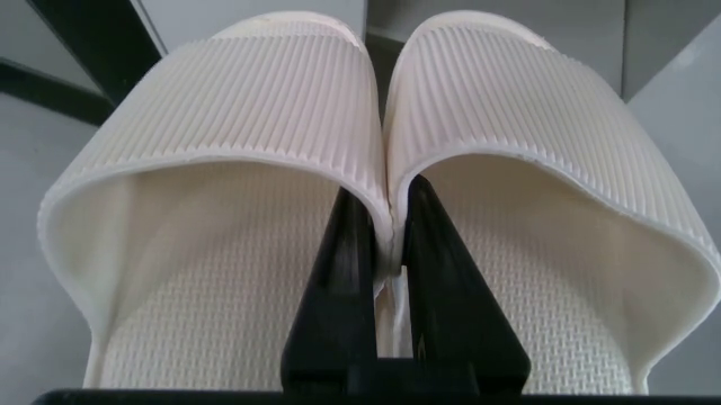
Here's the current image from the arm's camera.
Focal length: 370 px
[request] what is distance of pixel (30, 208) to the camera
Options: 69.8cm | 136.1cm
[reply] 69.8cm
